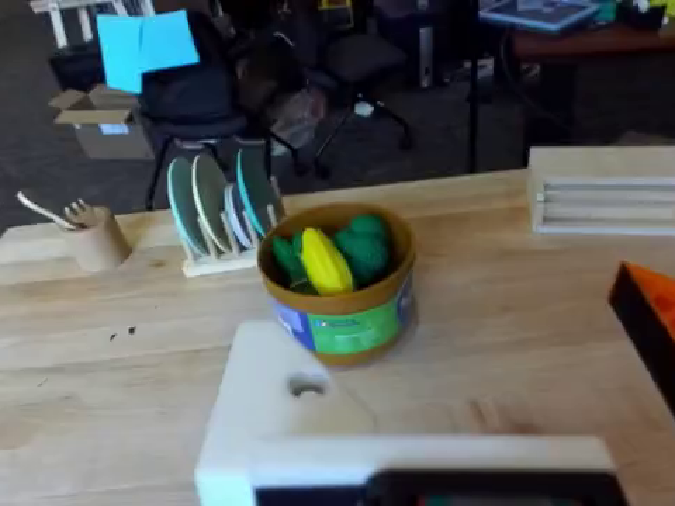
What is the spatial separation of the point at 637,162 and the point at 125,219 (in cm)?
66.3

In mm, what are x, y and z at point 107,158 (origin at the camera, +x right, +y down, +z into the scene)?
(-1324, -549, 3082)

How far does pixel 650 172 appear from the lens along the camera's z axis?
1.825 ft

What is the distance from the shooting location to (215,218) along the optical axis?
1.883ft

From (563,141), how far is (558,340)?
1.315 meters

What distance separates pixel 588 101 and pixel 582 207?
260.3 centimetres

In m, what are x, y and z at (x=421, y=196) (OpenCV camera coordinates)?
(0.113, -0.076, 0.679)

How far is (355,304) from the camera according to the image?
0.404 m

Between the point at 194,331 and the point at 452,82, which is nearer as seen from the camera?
the point at 194,331

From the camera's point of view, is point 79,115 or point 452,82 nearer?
point 79,115

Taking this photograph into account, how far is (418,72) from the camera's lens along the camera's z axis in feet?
10.675

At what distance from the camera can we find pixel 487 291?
0.519 m

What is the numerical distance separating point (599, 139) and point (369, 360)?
2.453 m

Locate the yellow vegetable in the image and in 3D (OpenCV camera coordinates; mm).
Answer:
[326, 260], at (-8, 7, 435)

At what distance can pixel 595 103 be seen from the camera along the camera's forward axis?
275.9cm

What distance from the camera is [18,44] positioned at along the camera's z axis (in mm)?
5509

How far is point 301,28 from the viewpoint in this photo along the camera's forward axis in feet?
7.455

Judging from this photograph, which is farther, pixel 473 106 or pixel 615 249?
pixel 473 106
